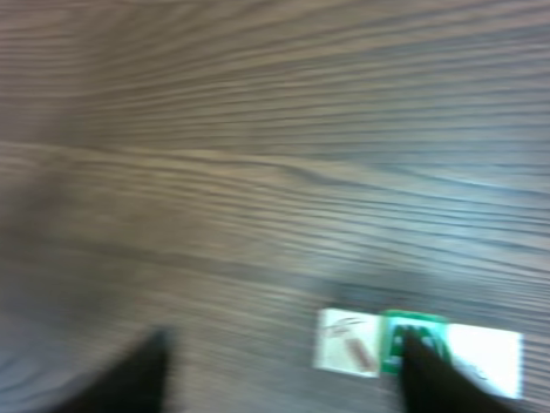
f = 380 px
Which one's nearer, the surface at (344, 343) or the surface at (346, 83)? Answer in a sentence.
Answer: That's the surface at (344, 343).
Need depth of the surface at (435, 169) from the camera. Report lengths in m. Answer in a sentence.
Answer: I'd estimate 0.22 m.
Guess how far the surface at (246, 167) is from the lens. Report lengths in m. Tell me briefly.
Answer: Roughly 0.26 m.
